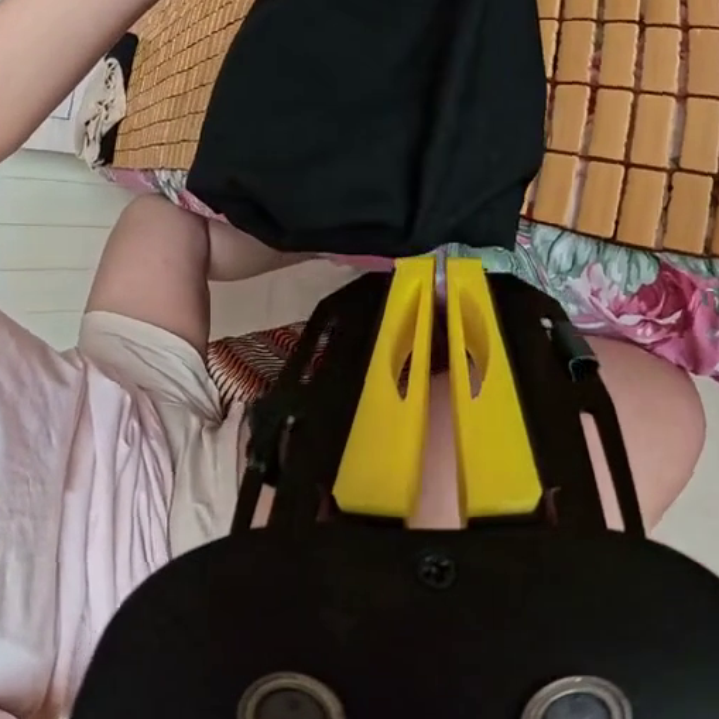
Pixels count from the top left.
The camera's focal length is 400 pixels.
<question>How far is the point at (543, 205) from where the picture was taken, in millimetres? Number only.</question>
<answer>192</answer>
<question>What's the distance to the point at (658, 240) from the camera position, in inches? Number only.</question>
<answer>6.1</answer>
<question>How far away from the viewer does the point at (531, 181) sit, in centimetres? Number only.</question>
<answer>19.3</answer>
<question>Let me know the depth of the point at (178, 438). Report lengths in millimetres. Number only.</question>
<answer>394</answer>
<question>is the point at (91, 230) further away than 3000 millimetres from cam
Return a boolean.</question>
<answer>False</answer>
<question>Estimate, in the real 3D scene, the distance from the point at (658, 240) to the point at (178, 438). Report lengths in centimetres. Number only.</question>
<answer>43.3</answer>
